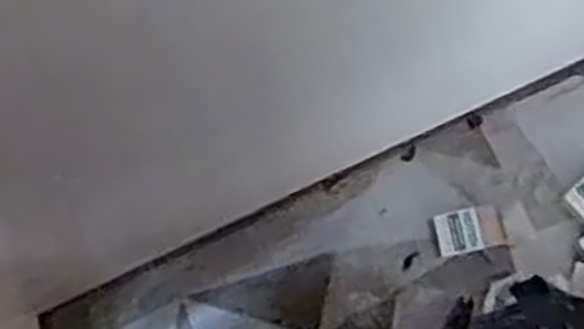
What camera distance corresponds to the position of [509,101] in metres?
1.907

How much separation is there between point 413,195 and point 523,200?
0.712 feet

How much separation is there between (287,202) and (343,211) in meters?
0.114

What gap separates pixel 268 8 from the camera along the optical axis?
187.7 cm

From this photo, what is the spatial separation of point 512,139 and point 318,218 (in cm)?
41.2

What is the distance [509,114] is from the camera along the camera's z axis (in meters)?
1.902

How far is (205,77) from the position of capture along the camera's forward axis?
186.7 centimetres

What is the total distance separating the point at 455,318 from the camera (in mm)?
611

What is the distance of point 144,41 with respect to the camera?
1.816 m

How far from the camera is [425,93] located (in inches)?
75.82

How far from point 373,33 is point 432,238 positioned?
16.48 inches

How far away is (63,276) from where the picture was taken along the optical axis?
179.9 cm

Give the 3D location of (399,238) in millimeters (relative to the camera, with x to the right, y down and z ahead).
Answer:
(207, 142, 1878)

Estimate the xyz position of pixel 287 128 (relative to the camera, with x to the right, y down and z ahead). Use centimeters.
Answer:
(-1.0, -7.3, 191.6)

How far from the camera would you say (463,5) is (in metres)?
1.895

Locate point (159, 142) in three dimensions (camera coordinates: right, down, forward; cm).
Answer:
(-25.3, -4.3, 184.5)

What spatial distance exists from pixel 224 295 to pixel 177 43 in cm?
49.5

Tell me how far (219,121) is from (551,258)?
0.695 m
